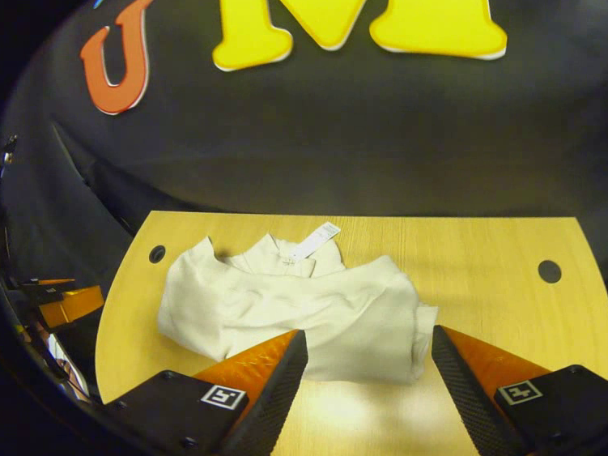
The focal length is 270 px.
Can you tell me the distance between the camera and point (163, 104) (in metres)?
0.386

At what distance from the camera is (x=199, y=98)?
1.210ft

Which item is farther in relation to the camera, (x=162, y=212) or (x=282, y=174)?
(x=162, y=212)

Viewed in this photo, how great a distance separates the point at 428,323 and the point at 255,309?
283mm

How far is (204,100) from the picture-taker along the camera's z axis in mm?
372

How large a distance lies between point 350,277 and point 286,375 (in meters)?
0.321

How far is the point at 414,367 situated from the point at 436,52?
466 millimetres

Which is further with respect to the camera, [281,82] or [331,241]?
[331,241]

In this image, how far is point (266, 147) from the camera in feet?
1.446

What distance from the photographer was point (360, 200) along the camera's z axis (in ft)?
1.670

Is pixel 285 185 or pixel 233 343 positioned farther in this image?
pixel 285 185

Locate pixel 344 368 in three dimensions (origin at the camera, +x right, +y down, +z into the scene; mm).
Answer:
(43, 221, 309)

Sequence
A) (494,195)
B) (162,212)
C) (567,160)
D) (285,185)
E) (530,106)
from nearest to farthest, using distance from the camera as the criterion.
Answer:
(530,106) → (567,160) → (494,195) → (285,185) → (162,212)

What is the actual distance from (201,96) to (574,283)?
0.783m

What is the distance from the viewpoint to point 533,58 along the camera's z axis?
154mm

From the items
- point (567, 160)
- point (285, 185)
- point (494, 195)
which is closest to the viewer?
point (567, 160)

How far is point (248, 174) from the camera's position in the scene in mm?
519

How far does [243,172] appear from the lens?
20.33 inches

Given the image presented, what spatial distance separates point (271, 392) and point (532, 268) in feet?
1.626

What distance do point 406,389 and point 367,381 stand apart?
0.193 feet

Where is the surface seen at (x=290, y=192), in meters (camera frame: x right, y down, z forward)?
(-0.030, -0.083, 0.539)

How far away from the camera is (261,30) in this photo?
24.8cm

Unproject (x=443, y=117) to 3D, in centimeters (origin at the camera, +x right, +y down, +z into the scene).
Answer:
(18.5, -17.7, 29.0)
